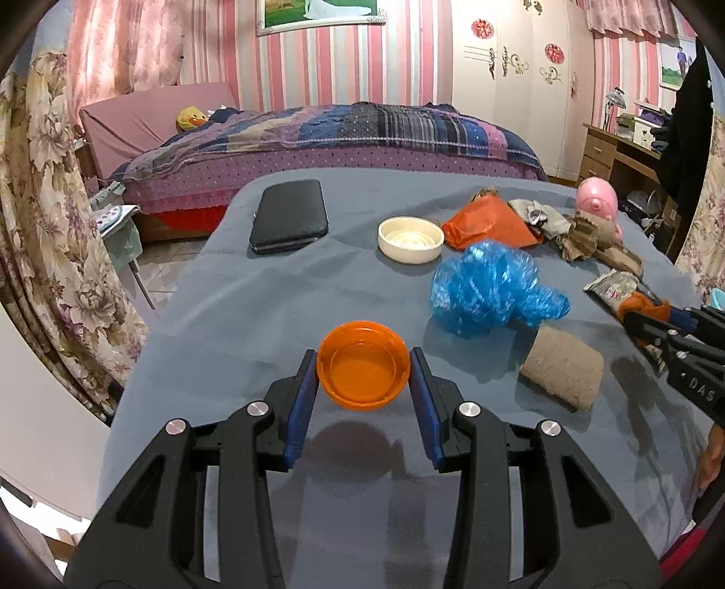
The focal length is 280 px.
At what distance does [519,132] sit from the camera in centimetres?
196.4

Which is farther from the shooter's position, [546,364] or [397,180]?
[397,180]

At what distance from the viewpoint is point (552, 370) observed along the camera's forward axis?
12.6 centimetres

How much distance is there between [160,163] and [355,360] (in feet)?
4.76

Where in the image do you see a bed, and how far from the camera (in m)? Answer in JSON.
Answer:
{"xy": [344, 135], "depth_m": 0.958}

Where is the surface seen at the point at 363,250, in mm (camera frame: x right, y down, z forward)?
(1, -34, 253)

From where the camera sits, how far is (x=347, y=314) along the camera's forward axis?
0.641 ft

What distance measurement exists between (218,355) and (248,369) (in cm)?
2.7

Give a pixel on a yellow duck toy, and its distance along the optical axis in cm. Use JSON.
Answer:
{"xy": [193, 120], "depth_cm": 156.7}

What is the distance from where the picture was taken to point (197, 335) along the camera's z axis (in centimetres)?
17.6

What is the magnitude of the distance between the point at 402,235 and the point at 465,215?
0.227ft

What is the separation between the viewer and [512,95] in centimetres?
175.3

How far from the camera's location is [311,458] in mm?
119

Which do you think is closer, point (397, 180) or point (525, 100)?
point (397, 180)

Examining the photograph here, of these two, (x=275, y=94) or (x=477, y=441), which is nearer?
(x=477, y=441)

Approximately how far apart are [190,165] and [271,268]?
1156mm

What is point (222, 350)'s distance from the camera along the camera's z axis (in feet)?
0.56

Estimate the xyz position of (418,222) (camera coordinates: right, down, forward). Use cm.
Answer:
(5.5, -6.5, 26.8)

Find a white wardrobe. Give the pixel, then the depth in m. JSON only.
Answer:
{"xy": [512, 76], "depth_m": 1.641}

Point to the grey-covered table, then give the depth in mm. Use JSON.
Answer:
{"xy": [254, 290], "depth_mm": 205}

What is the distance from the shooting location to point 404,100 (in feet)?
7.84
